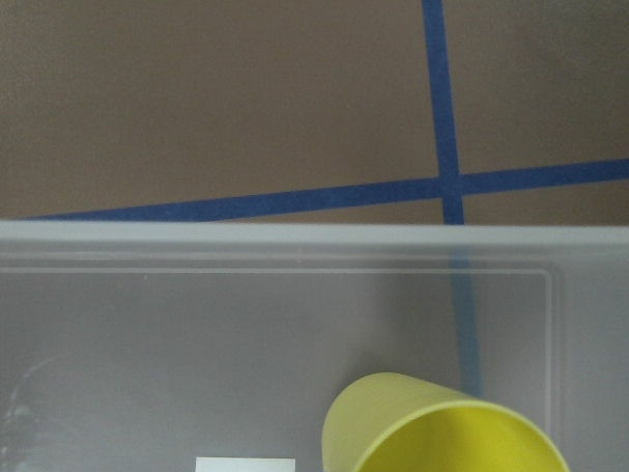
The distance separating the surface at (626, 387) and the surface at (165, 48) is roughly 24.4 cm.
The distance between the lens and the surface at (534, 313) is 22.9 cm.
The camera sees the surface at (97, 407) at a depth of 21.3 cm.
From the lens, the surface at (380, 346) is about 22.3 cm away.
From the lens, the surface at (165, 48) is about 21.9 cm away.
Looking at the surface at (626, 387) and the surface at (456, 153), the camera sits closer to the surface at (626, 387).
